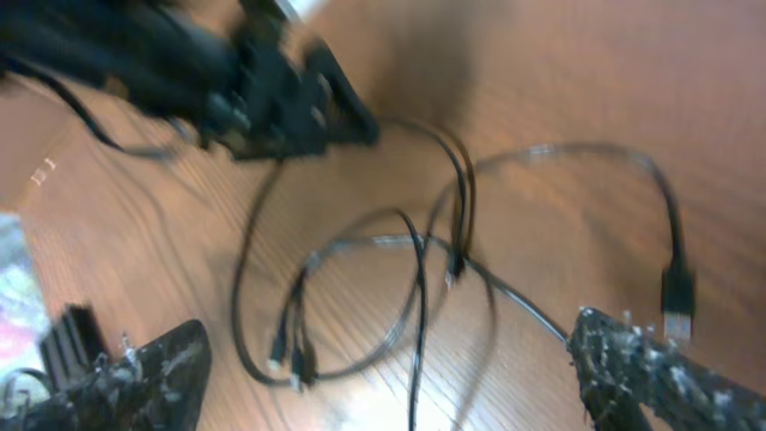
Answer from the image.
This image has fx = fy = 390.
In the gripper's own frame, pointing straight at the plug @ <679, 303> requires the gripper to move down.
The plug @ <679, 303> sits 8.7 in from the gripper's fingertips.
